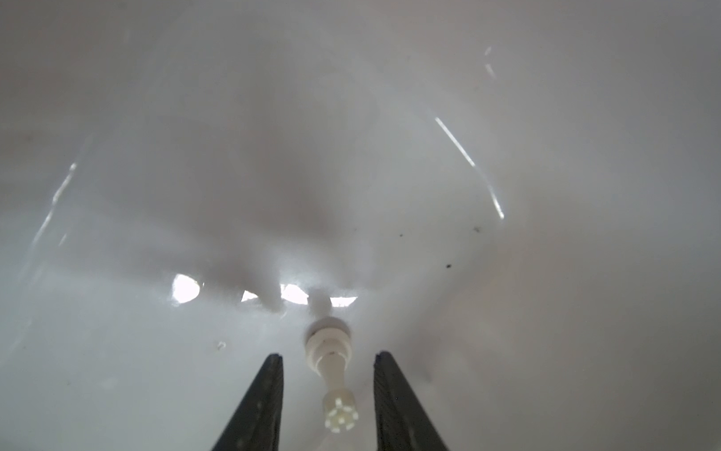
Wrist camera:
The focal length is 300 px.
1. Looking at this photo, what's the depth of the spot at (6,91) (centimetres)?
6.3 cm
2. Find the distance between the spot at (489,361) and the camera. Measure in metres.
0.112 m
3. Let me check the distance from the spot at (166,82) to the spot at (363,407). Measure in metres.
0.135 m
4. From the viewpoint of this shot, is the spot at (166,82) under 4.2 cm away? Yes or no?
no
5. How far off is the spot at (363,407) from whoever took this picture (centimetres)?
13.6 cm
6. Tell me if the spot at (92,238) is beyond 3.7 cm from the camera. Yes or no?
yes
